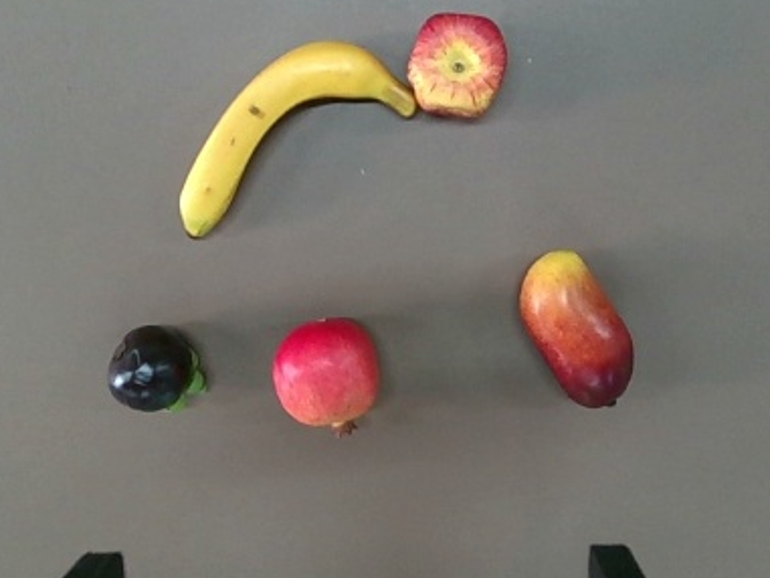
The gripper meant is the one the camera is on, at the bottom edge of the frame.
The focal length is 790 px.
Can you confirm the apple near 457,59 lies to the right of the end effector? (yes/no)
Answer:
Yes
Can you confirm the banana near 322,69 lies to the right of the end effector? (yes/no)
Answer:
No
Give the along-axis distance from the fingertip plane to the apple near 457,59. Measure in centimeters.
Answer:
35 cm
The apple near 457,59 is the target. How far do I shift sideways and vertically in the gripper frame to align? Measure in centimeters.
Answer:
Right 4 cm, then up 17 cm
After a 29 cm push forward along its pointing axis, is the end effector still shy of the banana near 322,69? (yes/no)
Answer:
Yes
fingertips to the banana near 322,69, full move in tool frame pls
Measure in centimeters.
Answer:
Left 5 cm, then up 16 cm, then forward 38 cm
